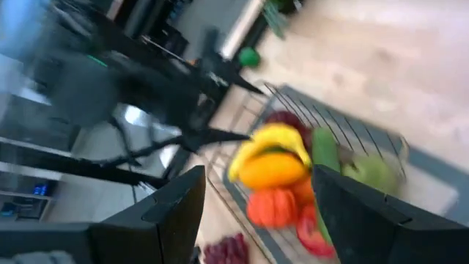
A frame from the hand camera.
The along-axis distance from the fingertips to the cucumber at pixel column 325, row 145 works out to 21.7 cm.
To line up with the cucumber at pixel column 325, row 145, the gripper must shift right.
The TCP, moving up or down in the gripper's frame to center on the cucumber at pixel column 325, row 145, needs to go 8.0 cm down.
